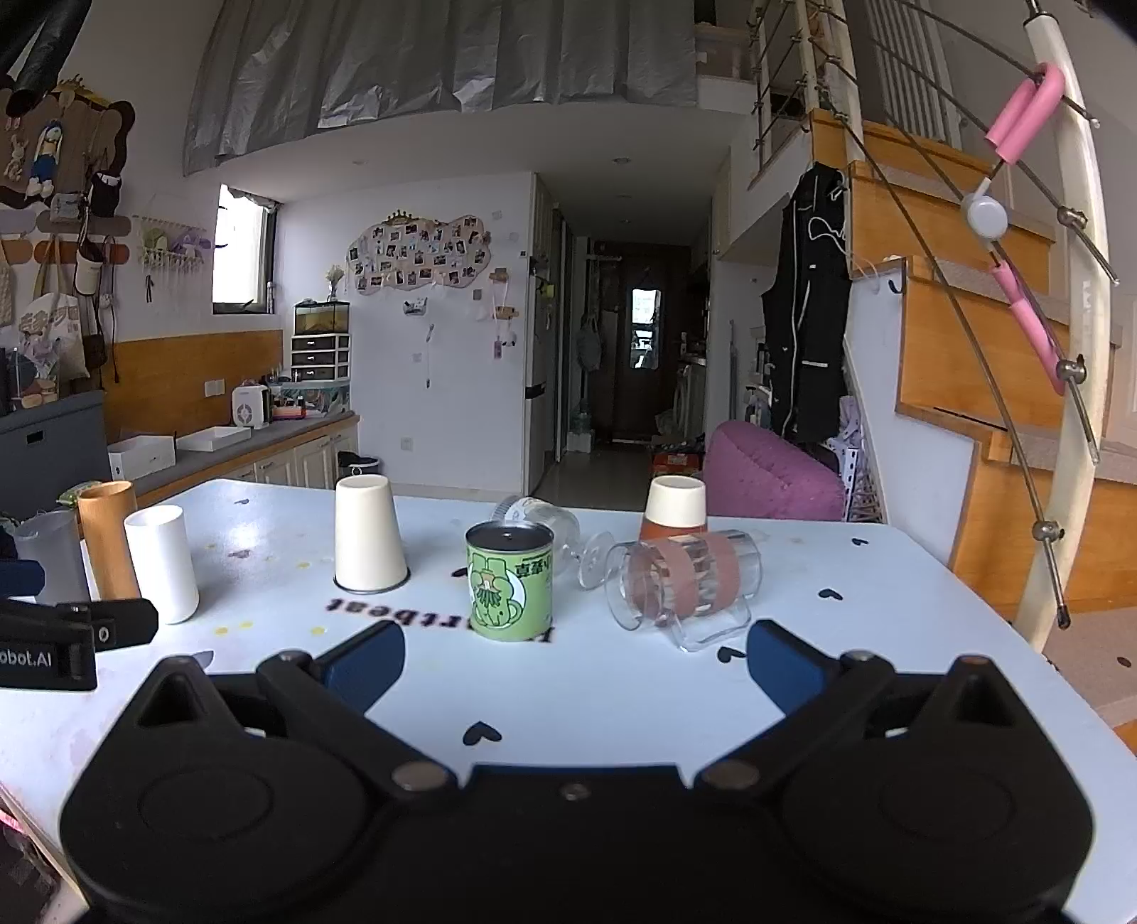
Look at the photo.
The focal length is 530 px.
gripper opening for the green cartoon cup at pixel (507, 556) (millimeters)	66
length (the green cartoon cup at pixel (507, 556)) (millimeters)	98
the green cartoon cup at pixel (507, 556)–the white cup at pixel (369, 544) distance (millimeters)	164
